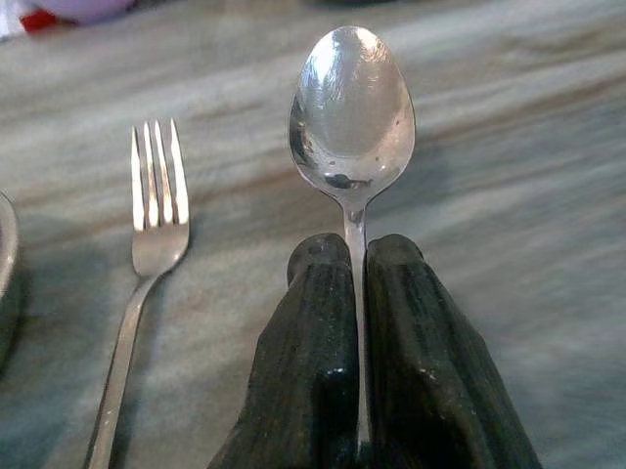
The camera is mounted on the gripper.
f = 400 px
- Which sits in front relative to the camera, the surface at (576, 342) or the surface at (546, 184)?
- The surface at (576, 342).
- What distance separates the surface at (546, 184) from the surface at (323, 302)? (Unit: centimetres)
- 11.4 centimeters.
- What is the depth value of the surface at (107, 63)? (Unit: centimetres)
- 32.1 centimeters.
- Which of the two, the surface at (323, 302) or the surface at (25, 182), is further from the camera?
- The surface at (25, 182).
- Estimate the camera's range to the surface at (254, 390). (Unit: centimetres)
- 6.0 centimeters.
